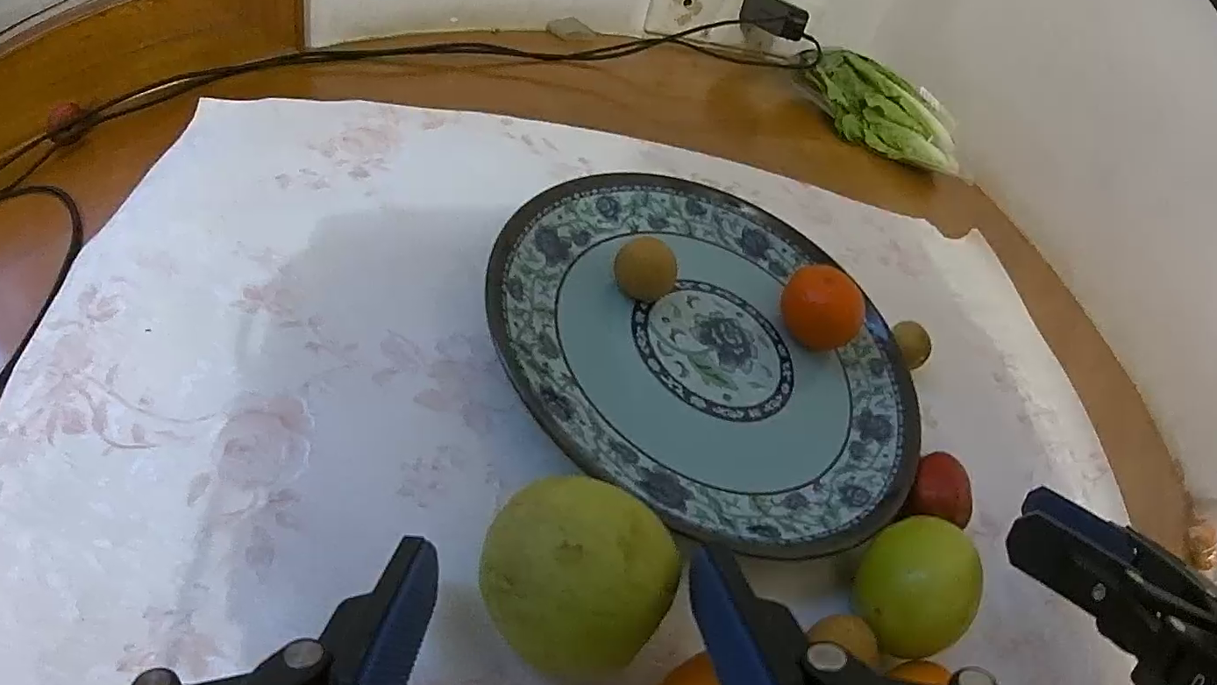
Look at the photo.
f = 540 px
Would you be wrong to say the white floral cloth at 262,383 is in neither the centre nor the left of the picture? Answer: Yes
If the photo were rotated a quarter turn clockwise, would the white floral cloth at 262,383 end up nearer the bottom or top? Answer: Top
